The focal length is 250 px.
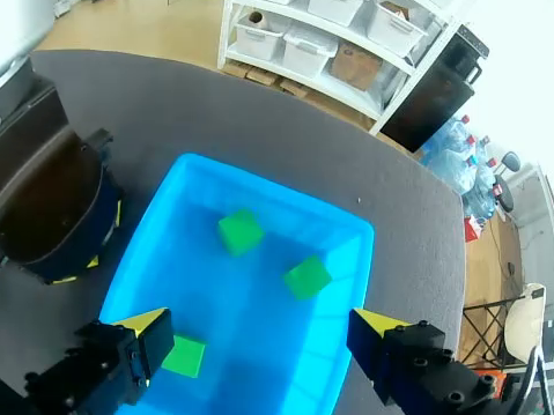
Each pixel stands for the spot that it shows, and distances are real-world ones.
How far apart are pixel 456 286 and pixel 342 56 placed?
1.401 m

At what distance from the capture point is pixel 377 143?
0.348 meters

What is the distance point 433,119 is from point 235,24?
129.7 centimetres

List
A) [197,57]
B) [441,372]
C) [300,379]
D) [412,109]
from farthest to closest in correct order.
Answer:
1. [197,57]
2. [412,109]
3. [300,379]
4. [441,372]

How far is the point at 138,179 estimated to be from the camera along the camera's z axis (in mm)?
238

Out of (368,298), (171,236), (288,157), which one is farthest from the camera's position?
(288,157)

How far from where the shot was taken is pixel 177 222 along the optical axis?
21.6 cm

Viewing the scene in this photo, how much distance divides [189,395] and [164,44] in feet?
7.055

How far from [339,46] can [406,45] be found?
0.413m

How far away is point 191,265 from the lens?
0.209 m

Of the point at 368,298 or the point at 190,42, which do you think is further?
the point at 190,42

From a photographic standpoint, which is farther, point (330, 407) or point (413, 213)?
point (413, 213)

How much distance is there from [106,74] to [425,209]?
56.3 centimetres

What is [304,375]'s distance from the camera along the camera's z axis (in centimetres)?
17.1

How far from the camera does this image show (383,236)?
278mm

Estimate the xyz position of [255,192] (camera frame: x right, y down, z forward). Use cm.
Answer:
(-1.7, -1.2, 18.8)

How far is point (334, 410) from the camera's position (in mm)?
178

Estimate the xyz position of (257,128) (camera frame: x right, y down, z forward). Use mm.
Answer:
(-25, -101, 303)

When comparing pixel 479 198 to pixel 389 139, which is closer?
pixel 479 198

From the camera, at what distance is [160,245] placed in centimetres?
19.2

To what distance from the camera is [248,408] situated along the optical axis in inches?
6.40

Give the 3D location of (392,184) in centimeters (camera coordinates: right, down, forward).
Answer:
(16.3, -3.5, 31.9)

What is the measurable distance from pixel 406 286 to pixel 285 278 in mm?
161
